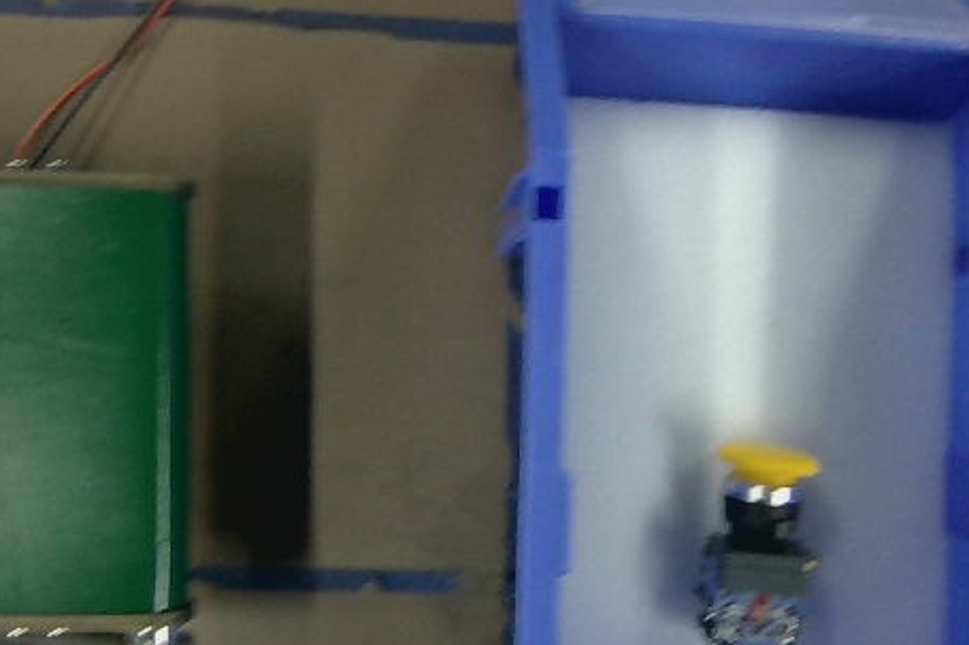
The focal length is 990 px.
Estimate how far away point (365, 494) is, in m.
0.417
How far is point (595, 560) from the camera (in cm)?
39.6
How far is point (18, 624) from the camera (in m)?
0.340
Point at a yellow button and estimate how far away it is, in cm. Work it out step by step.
Position in the image: (769, 467)
Edges: (721, 458), (816, 473)
Size in pixels = √((816 - 721)² + (473 - 458)²) = 96 px
Physical size ≈ 3.5 cm
Depth = focal length × physical size / size in pixels = 990 × 3.5 / 96 = 36.1 cm
